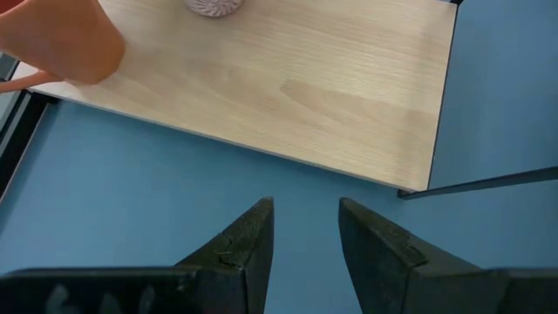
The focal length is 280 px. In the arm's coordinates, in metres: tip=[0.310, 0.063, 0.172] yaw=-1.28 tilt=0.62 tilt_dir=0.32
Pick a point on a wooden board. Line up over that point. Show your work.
Wooden board: at (302, 79)
Where the gripper would land: (296, 226)
Error right in the image ≈ 0.007 m
Error up in the image ≈ 0.132 m
Image right, in the arm's axes = (cos(yaw), sin(yaw)) = (cos(-1.28), sin(-1.28)) = (0.287, -0.958)
Image up, in the arm's axes = (-sin(yaw), cos(yaw)) = (0.958, 0.287)
Move = error right × image right + error up × image up = 0.007 × (0.287, -0.958) + 0.132 × (0.958, 0.287) = (0.128, 0.031) m
New position = tip + move = (0.310, 0.063) + (0.128, 0.031) = (0.438, 0.094) m
Distance to move = √(0.128² + 0.031²) = 0.132 m
Lined up to begin with (within 0.02 m)? 0.132 ≥ 0.02, so no
